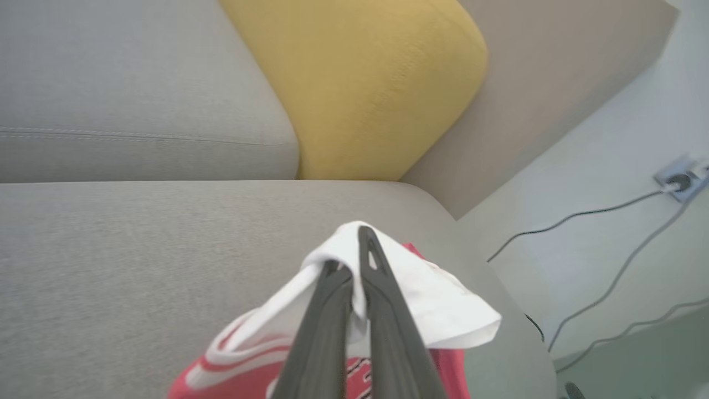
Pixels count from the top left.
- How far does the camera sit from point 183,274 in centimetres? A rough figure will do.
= 23
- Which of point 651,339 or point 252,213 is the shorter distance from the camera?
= point 252,213
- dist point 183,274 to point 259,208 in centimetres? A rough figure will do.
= 12
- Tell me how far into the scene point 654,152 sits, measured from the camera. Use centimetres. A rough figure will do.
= 62
